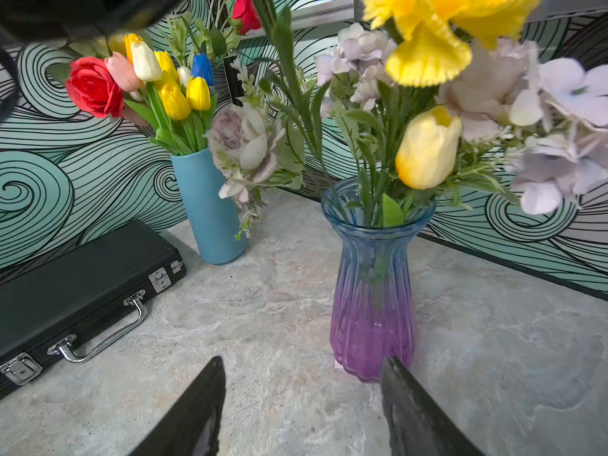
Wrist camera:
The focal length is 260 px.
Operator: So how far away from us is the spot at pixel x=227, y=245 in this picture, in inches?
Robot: 20.4 inches
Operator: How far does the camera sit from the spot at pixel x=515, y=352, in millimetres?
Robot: 347 millimetres
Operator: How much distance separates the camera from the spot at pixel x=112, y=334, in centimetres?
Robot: 40.2 centimetres
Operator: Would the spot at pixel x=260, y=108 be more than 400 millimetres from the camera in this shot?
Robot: nope
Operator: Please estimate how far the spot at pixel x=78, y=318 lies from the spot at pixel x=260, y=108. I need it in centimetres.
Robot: 42.2 centimetres
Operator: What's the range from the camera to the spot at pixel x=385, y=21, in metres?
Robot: 0.101 metres
